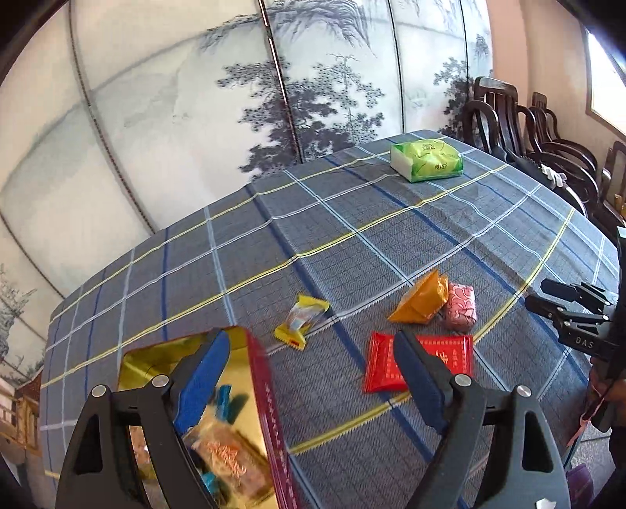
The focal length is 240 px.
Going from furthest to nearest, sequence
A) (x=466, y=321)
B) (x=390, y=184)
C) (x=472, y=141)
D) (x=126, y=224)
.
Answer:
(x=472, y=141)
(x=126, y=224)
(x=390, y=184)
(x=466, y=321)

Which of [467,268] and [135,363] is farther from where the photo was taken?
[467,268]

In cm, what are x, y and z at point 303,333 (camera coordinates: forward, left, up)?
(25.5, 0.8, -7.3)

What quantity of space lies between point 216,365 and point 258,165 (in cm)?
65.7

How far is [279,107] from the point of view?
555 mm

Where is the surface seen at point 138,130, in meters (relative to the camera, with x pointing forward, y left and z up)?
(0.420, 0.440, 0.345)

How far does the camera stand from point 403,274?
28.3 cm

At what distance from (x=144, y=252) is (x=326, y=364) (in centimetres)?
45.4

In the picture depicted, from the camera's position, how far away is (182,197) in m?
0.599

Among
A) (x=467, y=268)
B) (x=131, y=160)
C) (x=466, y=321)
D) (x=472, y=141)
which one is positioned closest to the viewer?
(x=466, y=321)

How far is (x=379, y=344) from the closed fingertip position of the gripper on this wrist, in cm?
12.1

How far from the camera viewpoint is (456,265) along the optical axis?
0.902 ft

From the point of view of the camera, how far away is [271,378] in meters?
0.224

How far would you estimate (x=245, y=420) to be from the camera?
19.7 cm

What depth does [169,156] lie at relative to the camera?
510mm

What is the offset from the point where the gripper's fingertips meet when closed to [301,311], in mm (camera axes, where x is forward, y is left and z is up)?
(120, 11, -12)

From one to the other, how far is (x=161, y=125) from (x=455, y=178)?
2.301 ft

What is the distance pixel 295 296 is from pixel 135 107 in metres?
0.606

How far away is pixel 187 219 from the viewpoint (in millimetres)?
485

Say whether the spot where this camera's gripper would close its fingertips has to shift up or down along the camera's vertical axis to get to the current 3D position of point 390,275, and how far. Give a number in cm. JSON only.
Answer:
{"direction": "up", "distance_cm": 2.4}

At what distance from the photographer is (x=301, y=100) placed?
56.8 cm

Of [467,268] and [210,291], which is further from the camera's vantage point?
[210,291]

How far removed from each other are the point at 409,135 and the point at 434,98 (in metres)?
0.456

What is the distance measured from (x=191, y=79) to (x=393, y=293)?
644 millimetres

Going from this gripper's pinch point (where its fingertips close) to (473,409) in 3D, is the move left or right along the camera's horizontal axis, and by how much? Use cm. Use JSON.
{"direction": "right", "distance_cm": 5.0}

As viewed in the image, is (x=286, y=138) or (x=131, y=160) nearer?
(x=131, y=160)

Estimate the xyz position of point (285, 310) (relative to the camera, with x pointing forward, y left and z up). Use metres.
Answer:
(0.280, 0.031, -0.052)
